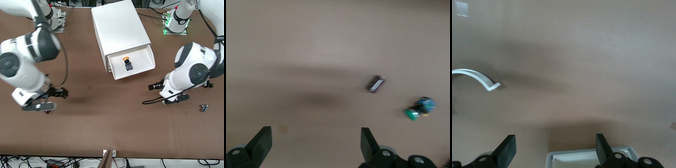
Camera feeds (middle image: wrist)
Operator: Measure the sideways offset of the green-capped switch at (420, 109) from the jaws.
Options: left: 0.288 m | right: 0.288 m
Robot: right: 0.288 m
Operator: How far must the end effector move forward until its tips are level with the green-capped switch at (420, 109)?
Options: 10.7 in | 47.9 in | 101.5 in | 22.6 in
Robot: 10.7 in
